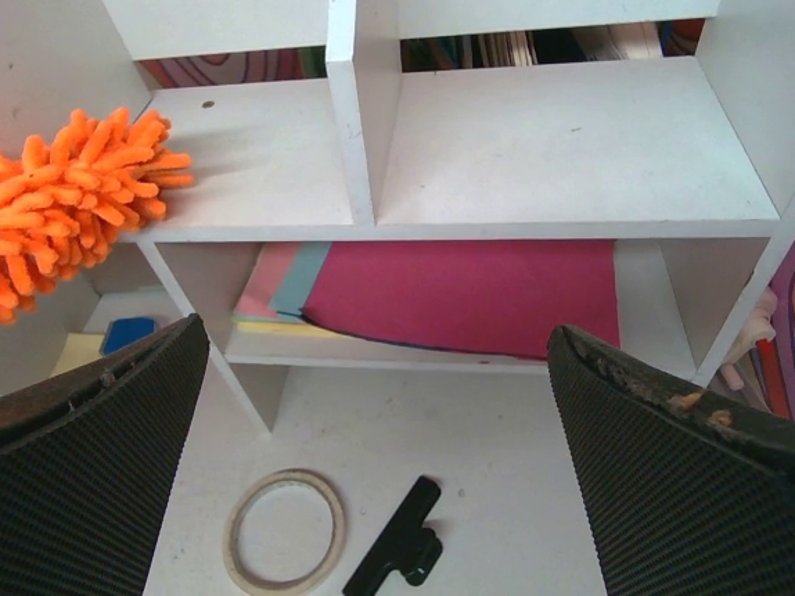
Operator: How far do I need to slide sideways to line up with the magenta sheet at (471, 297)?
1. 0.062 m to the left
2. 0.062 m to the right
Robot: 2. 0.062 m to the right
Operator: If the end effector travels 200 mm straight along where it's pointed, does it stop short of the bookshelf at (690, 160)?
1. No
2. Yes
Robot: 1. No
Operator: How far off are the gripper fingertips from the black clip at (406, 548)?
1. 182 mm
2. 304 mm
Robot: 2. 304 mm
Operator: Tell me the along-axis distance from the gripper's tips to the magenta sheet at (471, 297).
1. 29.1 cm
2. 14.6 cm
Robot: 2. 14.6 cm
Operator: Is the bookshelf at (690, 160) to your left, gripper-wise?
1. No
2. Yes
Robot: 1. No
